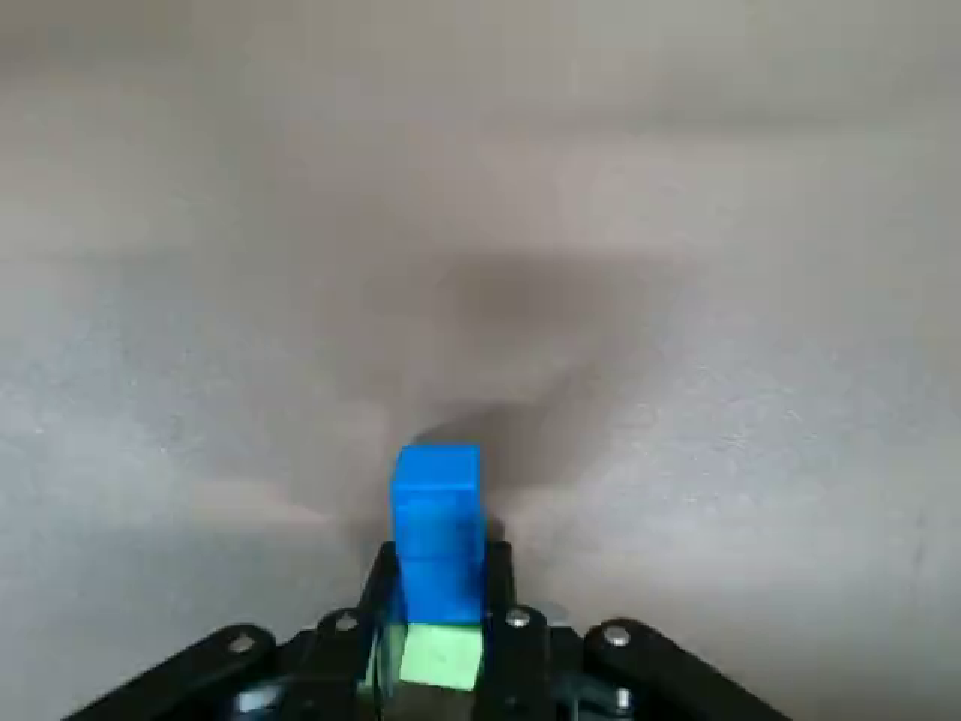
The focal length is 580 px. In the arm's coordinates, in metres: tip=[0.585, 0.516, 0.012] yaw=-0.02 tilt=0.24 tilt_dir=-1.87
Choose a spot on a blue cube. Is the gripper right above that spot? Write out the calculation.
Blue cube: at (436, 517)
Where the gripper would land: (450, 566)
Gap right in the picture ≈ -0.001 m
Gap up in the picture ≈ 0.028 m
Picture right, in the arm's axes = (cos(yaw), sin(yaw)) = (cos(-0.02), sin(-0.02)) = (1.000, -0.020)
Picture up, in the arm's axes = (-sin(yaw), cos(yaw)) = (0.020, 1.000)
Move = gap right · picture right + gap up · picture up = -0.001 · (1.000, -0.020) + 0.028 · (0.020, 1.000) = (0.000, 0.028) m
Goal = tip + move = (0.585, 0.516) + (0.000, 0.028) = (0.585, 0.544) m
Distance to move = √(0.000² + 0.028²) = 0.028 m
Lined up (within 0.02 m)? 0.028 ≥ 0.02, so no
